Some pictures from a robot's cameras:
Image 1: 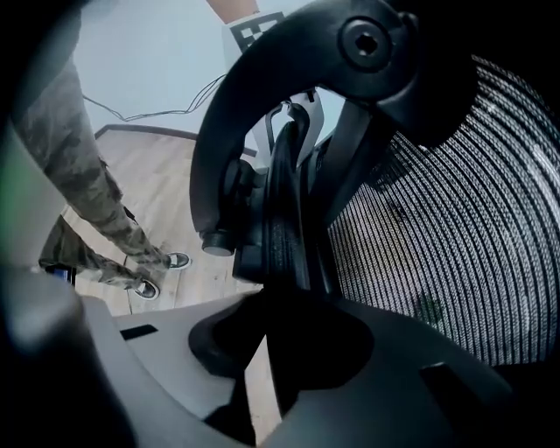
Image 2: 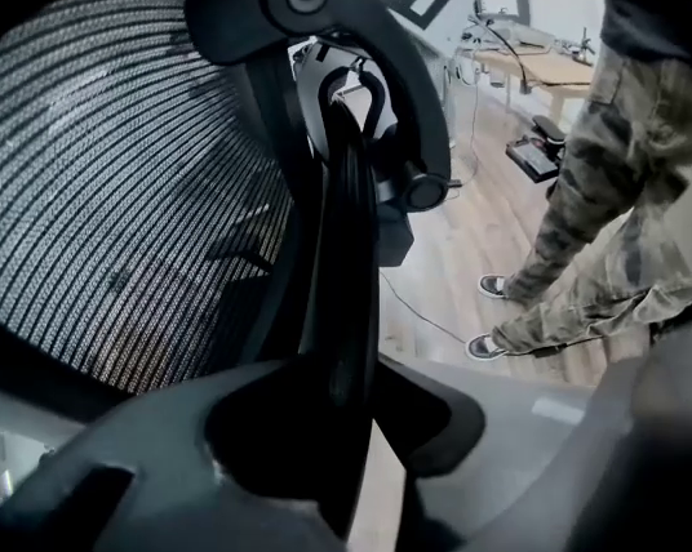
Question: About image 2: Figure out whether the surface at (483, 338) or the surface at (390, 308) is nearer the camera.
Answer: the surface at (483, 338)

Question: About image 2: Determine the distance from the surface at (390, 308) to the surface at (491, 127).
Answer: 178.4 centimetres

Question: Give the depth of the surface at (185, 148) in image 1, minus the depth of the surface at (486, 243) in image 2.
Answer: 33.5 centimetres

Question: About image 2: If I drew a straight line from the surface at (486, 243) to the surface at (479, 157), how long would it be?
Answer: 74.3 centimetres

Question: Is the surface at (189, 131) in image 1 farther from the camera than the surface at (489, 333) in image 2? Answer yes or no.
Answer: yes

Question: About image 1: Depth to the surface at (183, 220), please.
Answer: 86.8 centimetres

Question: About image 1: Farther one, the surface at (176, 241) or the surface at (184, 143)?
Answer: the surface at (184, 143)

